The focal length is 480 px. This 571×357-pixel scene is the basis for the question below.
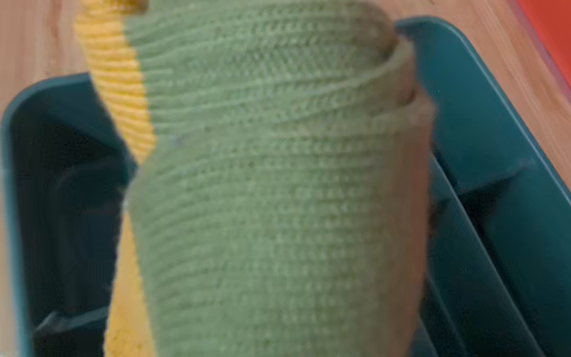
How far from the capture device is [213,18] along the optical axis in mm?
68

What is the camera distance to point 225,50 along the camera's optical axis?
0.068 m

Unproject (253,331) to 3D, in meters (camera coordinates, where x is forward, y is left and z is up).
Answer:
(0.066, 0.004, -0.018)

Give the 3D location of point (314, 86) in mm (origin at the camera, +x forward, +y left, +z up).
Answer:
(67, -4, 12)

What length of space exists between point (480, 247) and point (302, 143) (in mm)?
263

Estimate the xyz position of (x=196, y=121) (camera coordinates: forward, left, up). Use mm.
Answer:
(71, 13, 8)

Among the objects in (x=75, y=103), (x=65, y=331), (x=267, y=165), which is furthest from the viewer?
(x=75, y=103)

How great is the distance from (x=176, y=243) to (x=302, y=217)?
0.019 metres

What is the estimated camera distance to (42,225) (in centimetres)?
26.7

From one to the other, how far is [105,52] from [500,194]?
12.37 inches

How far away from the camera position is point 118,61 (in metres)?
0.078

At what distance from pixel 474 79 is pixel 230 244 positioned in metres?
0.316

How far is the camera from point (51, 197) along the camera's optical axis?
0.300m

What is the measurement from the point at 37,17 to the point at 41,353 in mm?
265

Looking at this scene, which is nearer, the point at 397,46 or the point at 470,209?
the point at 397,46

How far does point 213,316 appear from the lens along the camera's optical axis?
6.8 cm

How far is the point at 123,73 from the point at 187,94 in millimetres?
15

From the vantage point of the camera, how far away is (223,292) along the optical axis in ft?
0.223

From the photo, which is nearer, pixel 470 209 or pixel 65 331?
pixel 65 331

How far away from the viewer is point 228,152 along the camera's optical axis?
68mm

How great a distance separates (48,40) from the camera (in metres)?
0.363

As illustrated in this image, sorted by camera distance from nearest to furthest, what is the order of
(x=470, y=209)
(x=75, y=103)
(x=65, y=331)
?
1. (x=65, y=331)
2. (x=75, y=103)
3. (x=470, y=209)

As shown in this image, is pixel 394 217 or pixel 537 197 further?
pixel 537 197
